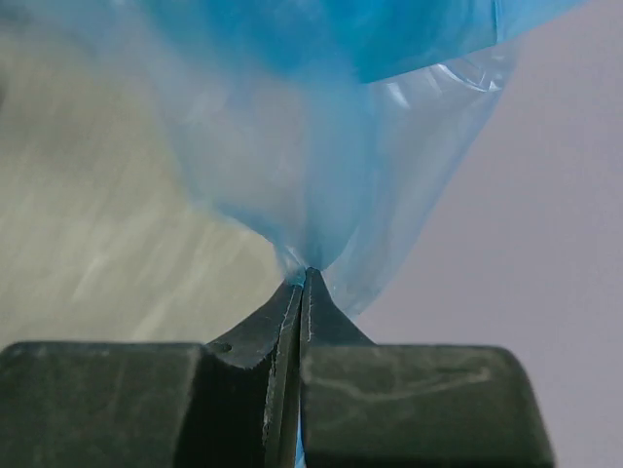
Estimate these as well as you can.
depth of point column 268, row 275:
59.4 cm
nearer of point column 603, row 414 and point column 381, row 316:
point column 603, row 414
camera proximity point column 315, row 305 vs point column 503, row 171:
point column 315, row 305
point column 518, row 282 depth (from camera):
52.0 cm
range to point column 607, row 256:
45.6 cm
